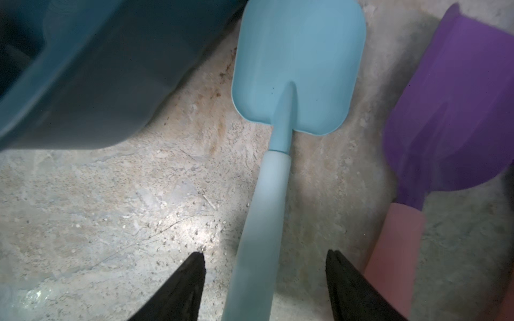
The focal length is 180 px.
Move the end effector until it points at the light blue shovel @ (297, 66) — how far in each direction, sideways and vertical? Answer in mm. Roughly is fine. Say it as you would aloud. right twenty-three millimetres, then up eighty-six millimetres
I want to know how far the light blue shovel @ (297, 66) is from the camera. Answer in mm. Roughly is fine. Say it as you would aloud. one hundred seventeen millimetres
